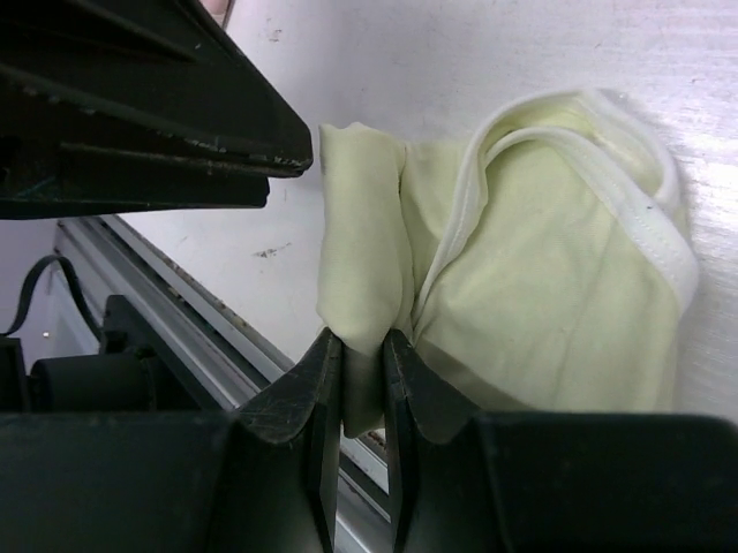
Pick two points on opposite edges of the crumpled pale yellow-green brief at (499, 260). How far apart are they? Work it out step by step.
Real size ≈ 9.5 cm
Endpoints: (318, 274), (688, 246)
Size in the image = sqrt((688 - 318)^2 + (274 - 246)^2) = 371 px
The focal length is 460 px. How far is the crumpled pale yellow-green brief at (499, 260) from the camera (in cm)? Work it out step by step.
Distance = focal length * real size / size in the image = 460 * 9.5 / 371 = 11.8 cm
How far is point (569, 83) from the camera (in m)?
0.122
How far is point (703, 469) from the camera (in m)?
0.031
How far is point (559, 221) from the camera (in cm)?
12.1
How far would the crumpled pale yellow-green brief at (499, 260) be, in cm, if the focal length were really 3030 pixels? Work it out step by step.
Distance = focal length * real size / size in the image = 3030 * 9.5 / 371 = 77.6 cm
